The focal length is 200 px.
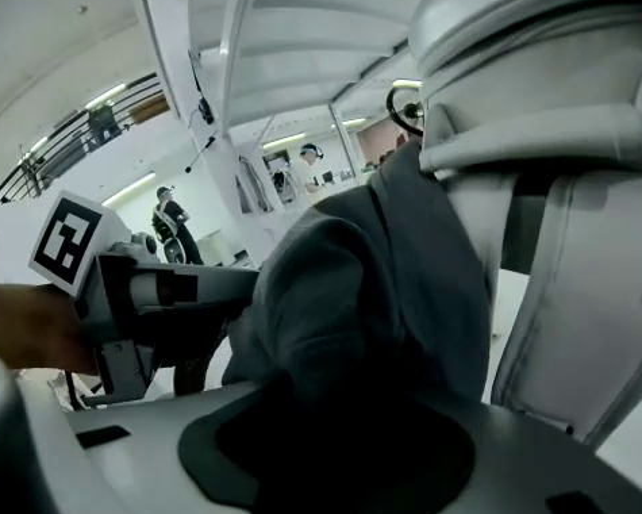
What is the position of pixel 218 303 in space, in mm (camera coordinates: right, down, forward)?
(-82, 36, 151)

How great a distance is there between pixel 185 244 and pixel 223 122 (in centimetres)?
292.8

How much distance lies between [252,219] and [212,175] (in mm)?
266

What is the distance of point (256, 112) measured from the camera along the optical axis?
2.418 feet

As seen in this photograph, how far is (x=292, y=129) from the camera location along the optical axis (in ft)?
15.942

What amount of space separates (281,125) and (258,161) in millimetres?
4872

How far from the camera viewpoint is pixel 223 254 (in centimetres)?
386.9

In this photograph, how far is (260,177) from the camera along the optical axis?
857 millimetres

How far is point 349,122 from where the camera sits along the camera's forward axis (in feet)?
17.513

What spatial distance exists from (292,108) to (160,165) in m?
4.103

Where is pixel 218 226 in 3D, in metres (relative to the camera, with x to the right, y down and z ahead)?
(-2.142, -0.656, 4.053)

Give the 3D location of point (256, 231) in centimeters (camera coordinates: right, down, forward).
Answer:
(-30.4, -11.9, 94.1)

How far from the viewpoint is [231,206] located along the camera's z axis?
0.884 meters

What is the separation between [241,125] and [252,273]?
893 mm

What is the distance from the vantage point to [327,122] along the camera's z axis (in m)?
5.149

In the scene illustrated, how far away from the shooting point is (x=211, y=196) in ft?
12.835

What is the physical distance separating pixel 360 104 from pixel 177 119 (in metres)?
4.142

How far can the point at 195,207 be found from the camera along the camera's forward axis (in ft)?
12.446
